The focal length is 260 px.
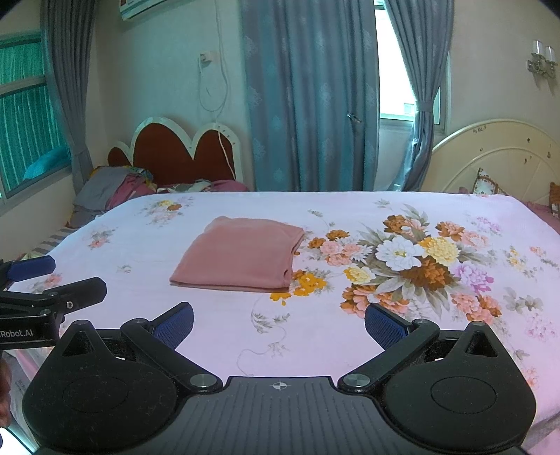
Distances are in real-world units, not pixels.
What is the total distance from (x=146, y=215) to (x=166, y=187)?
3.853 ft

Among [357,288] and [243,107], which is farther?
[243,107]

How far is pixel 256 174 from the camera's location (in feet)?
5.850

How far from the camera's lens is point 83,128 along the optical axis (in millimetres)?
1672

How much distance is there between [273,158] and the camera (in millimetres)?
1692

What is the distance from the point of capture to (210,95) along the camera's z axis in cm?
163.5

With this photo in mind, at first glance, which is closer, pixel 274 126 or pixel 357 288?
pixel 357 288

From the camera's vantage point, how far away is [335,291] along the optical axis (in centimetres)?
47.9

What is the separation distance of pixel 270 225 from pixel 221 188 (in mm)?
1250

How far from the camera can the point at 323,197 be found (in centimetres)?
88.4

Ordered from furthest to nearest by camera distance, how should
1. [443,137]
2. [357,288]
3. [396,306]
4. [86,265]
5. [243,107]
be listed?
[243,107], [443,137], [86,265], [357,288], [396,306]

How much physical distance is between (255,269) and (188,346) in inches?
8.13

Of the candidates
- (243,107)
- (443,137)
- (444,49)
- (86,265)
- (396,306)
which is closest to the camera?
(396,306)

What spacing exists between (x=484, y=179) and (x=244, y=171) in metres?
1.735

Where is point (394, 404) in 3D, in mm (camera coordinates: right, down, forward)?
(26, 37, 46)

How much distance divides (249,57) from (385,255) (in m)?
1.535

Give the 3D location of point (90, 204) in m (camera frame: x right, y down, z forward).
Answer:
(-1.453, -0.288, 1.592)

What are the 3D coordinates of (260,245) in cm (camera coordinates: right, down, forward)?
(-4.6, 0.6, 59.3)

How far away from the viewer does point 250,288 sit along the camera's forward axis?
493mm

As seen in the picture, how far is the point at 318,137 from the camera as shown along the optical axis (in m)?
1.566

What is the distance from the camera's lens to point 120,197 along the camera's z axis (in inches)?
63.46

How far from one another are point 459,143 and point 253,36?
1515mm

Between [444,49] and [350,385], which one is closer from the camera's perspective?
[350,385]
